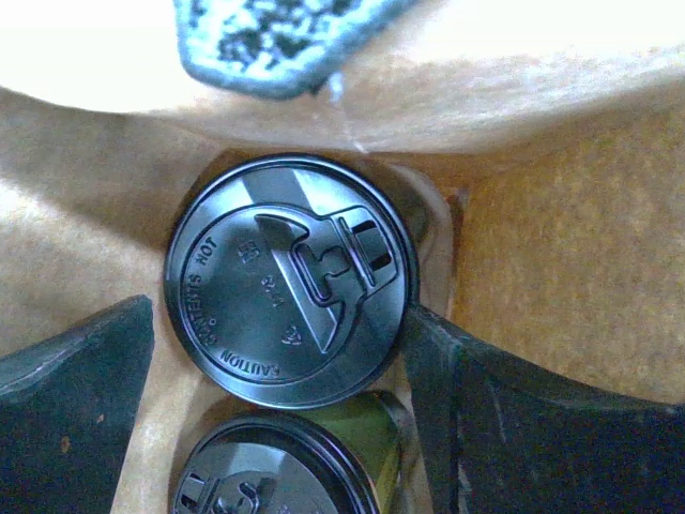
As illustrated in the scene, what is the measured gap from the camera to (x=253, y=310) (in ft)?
0.479

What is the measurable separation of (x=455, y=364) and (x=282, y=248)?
6.6 centimetres

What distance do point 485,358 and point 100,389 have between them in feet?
0.286

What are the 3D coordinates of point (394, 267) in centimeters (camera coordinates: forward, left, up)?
(14.3, -1.5, -0.3)

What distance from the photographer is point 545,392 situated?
0.257ft

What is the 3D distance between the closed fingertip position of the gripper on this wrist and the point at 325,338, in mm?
19

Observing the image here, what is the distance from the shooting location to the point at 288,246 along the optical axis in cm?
14.4

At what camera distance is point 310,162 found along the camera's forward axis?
139 mm

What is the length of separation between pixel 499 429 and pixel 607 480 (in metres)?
0.022

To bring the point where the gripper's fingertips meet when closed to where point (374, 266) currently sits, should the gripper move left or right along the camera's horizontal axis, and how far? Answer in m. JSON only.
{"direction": "right", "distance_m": 0.031}

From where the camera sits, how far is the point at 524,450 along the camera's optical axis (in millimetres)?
71

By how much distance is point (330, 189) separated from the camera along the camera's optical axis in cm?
14.0

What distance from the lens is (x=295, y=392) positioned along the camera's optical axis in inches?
5.83

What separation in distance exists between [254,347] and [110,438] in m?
0.050

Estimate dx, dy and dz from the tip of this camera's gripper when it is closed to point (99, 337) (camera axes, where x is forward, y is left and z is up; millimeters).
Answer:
(-43, 37, -2)

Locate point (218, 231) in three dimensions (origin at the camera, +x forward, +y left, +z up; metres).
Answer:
(0.145, 0.040, 0.008)

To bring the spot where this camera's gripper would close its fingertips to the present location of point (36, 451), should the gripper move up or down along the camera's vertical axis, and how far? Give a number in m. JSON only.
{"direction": "down", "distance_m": 0.018}

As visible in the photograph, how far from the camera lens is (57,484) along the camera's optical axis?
8.5 centimetres

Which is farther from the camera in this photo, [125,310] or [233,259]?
[233,259]

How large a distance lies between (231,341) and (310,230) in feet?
0.146

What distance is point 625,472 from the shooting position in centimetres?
5.5

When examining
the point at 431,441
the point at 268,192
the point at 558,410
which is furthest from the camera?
the point at 268,192

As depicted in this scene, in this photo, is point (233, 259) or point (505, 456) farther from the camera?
point (233, 259)

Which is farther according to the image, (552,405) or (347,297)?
(347,297)

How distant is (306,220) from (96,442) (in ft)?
0.272

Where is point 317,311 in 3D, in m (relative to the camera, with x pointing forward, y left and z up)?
(0.145, 0.008, -0.017)

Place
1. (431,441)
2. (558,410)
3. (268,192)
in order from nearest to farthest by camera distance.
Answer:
(558,410) → (431,441) → (268,192)
